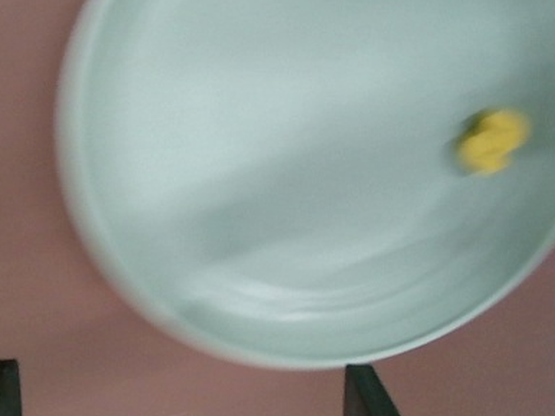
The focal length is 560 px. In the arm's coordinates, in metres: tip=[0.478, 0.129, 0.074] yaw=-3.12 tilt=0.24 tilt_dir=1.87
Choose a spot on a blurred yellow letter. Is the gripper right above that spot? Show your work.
Blurred yellow letter: pixel (495, 141)
Where the gripper would land: (183, 262)
Error right in the picture ≈ 0.125 m
Error up in the picture ≈ 0.047 m
Picture right, in the arm's axes = (cos(yaw), sin(yaw)) = (cos(-3.12), sin(-3.12)) = (-1.000, -0.022)
Picture up, in the arm's axes = (-sin(yaw), cos(yaw)) = (0.022, -1.000)
Move = error right · picture right + error up · picture up = 0.125 · (-1.000, -0.022) + 0.047 · (0.022, -1.000) = (-0.124, -0.050) m
Goal = tip + move = (0.478, 0.129) + (-0.124, -0.050) = (0.354, 0.079) m
Length of the move = √((-0.124)² + (-0.050)²) = 0.134 m
Lined up (within 0.02 m)? 0.134 ≥ 0.02, so no
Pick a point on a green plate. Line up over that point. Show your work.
Green plate: pixel (305, 43)
Where the gripper would land: (183, 262)
Error right in the picture ≈ 0.048 m
Error up in the picture ≈ 0.086 m
Picture right, in the arm's axes = (cos(yaw), sin(yaw)) = (cos(-3.12), sin(-3.12)) = (-1.000, -0.022)
Picture up, in the arm's axes = (-sin(yaw), cos(yaw)) = (0.022, -1.000)
Move = error right · picture right + error up · picture up = 0.048 · (-1.000, -0.022) + 0.086 · (0.022, -1.000) = (-0.046, -0.087) m
Goal = tip + move = (0.478, 0.129) + (-0.046, -0.087) = (0.432, 0.042) m
Length of the move = √((-0.046)² + (-0.087)²) = 0.098 m
Lined up already (within 0.02 m)? 0.098 ≥ 0.02, so no
